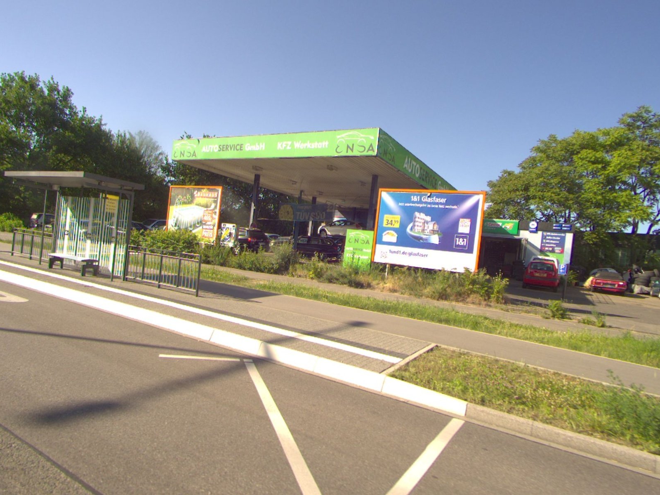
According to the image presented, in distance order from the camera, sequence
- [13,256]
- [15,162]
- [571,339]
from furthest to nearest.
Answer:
1. [15,162]
2. [13,256]
3. [571,339]

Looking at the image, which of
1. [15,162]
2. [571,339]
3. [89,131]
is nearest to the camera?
[571,339]

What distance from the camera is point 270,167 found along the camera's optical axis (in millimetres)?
22205

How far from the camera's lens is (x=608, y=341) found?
8.87m

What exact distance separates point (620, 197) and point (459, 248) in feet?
87.2

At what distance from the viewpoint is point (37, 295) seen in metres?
8.87

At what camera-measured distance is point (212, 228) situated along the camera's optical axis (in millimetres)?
19435

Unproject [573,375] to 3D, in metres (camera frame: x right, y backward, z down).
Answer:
(3.63, -6.09, 1.84)

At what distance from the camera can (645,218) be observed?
3119 cm

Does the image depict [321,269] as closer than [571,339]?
No

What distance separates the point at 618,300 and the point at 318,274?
50.0 feet

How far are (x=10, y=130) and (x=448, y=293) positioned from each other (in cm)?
3714

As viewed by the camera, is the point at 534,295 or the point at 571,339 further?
the point at 534,295

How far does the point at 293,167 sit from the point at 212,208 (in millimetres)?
4859

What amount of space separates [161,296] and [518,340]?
793 centimetres

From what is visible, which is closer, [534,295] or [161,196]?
[534,295]

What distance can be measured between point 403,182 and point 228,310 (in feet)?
51.6

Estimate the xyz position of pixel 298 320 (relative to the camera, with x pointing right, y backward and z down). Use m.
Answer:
(-0.62, -8.14, 1.42)

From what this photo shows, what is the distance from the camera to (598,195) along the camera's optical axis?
108 ft

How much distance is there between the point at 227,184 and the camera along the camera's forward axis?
50288 mm

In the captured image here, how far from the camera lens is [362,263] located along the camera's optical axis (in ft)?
51.7

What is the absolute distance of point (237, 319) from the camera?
7583 mm

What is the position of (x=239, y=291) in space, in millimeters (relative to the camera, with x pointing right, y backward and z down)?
(-2531, -11265, 1189)
